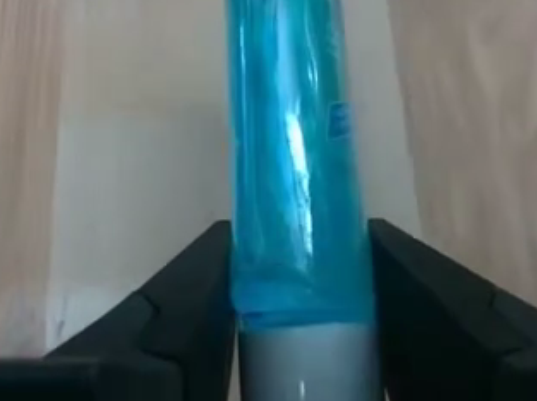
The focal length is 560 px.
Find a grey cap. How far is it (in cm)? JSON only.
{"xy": [311, 386], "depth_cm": 7.6}
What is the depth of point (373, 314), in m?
0.084
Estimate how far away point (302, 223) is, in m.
0.084
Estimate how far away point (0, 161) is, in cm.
13.4
